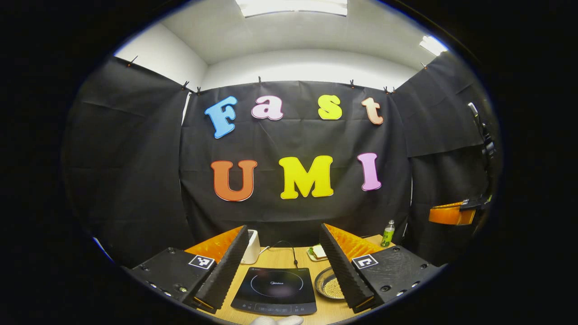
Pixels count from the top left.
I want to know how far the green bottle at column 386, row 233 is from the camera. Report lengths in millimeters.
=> The green bottle at column 386, row 233 sits about 525mm away.
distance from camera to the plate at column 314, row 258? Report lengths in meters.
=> About 0.571m.
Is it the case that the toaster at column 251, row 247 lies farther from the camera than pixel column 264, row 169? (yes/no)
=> no
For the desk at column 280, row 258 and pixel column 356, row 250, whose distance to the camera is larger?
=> The desk at column 280, row 258 is farther.
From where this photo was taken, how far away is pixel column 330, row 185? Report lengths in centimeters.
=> Roughly 84.4cm.
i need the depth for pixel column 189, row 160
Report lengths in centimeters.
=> Close to 83.3cm.
